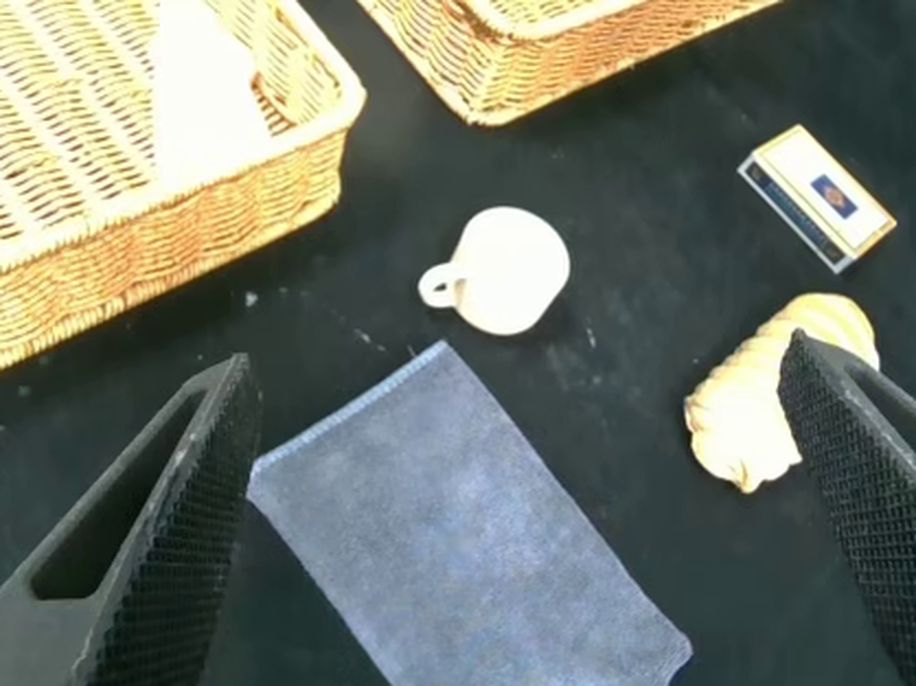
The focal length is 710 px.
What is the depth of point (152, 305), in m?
0.315
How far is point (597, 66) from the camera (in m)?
0.457
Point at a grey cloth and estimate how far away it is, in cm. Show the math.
Position in the image: (527, 649)
Edge pixels: (371, 655), (574, 506)
Apparent size = sqrt((574 - 371)**2 + (655 - 506)**2) = 252 px
Physical size ~ 11.0 cm
Distance = focal length * physical size / apparent size = 710 * 11.0 / 252 = 31.0 cm
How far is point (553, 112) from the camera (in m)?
0.448
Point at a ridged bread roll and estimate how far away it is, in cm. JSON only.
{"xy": [735, 419], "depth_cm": 35.3}
